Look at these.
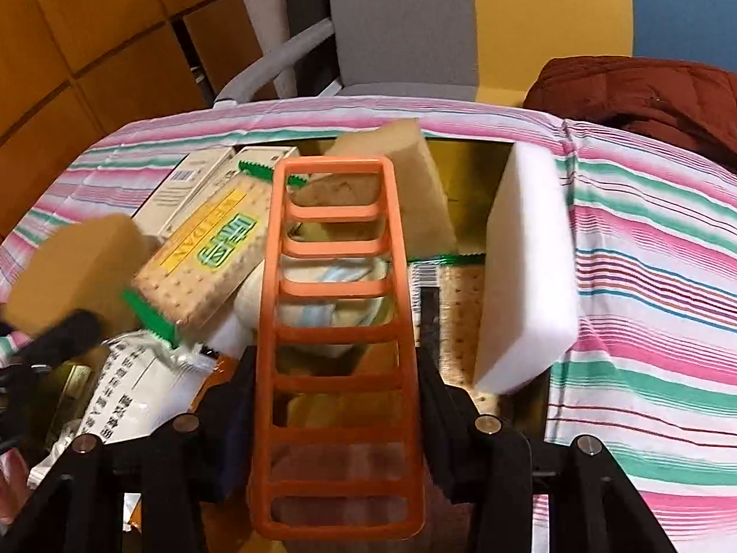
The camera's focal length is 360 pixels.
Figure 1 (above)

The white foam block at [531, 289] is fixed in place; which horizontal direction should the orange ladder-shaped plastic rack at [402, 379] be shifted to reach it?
Right
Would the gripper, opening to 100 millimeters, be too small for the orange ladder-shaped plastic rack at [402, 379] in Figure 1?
No
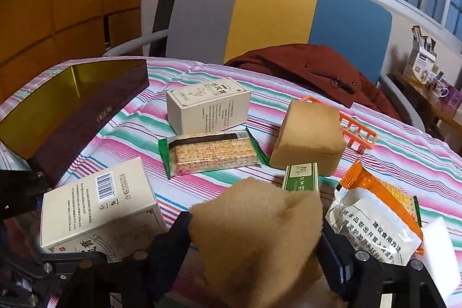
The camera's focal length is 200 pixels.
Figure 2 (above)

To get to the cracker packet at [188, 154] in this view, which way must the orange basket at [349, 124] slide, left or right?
Left
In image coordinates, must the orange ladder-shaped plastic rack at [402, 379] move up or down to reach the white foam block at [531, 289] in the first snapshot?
Up
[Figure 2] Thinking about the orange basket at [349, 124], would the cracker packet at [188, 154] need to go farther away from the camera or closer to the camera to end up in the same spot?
Farther
